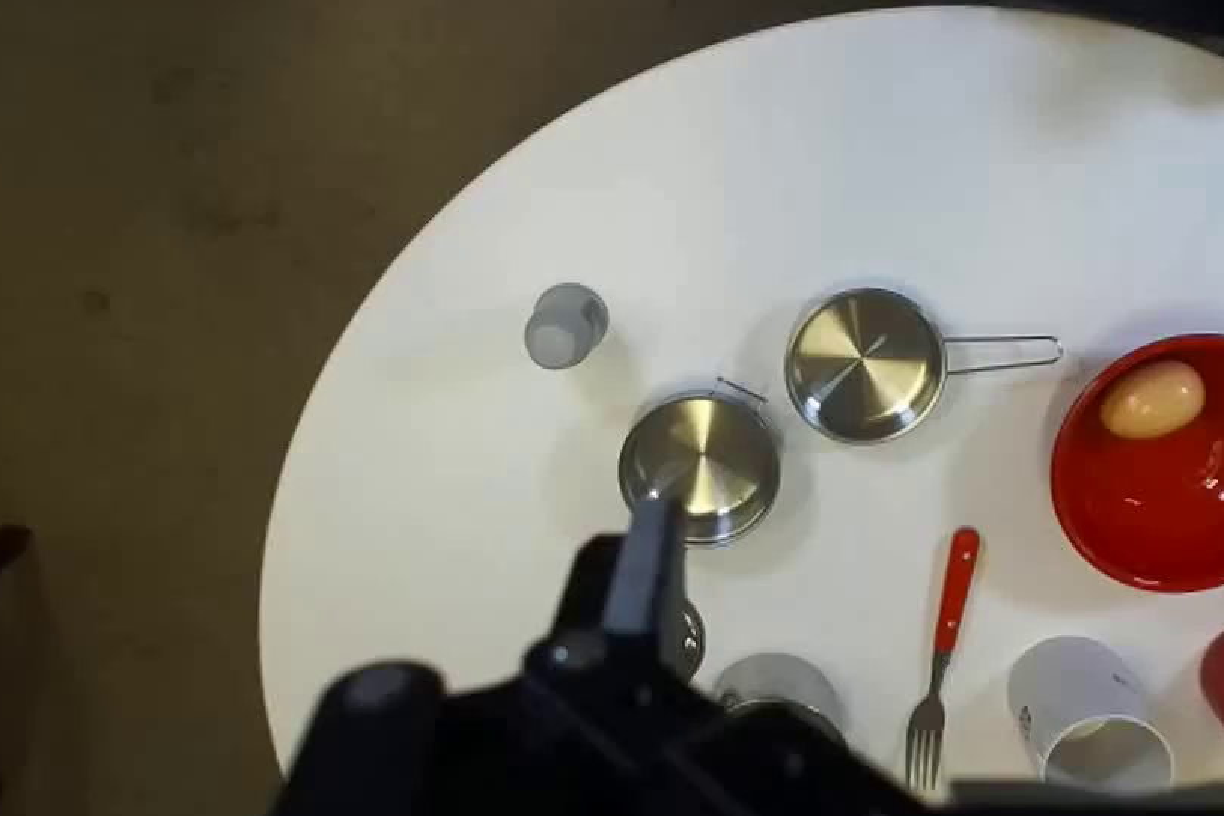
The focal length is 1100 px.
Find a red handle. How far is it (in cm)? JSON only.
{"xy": [962, 557], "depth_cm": 73.9}
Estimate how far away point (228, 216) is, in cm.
145.3
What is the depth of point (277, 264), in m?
1.47
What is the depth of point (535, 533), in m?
0.75
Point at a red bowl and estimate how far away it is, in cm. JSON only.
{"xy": [1176, 505], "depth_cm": 72.7}
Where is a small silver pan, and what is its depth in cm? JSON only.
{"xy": [869, 369], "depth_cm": 70.1}
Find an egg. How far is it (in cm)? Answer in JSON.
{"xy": [1157, 396], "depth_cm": 68.1}
